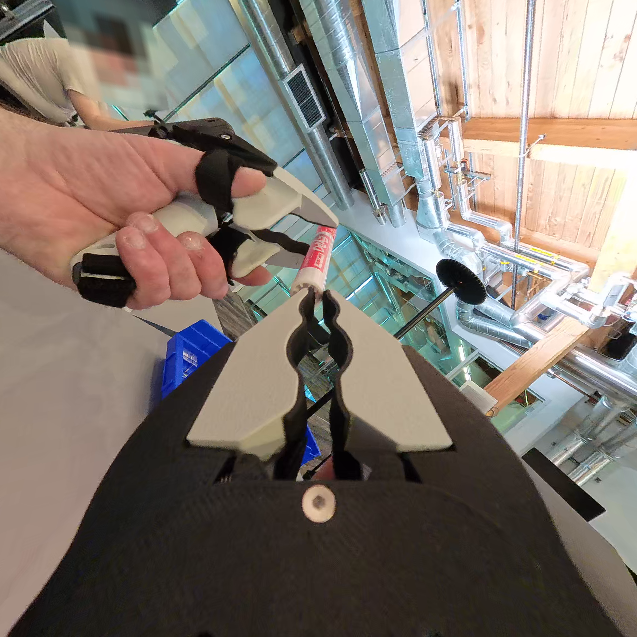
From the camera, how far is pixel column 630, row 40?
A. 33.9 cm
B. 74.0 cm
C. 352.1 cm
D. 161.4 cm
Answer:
D
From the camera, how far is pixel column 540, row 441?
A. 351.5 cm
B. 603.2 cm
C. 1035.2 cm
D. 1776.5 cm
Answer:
A
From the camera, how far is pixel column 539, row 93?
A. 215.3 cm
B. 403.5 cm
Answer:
A
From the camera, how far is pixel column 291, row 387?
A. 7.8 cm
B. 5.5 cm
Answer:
A
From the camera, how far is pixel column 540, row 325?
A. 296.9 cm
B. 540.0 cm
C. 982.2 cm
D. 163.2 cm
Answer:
A
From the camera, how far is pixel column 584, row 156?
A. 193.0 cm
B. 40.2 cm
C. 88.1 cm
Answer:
A
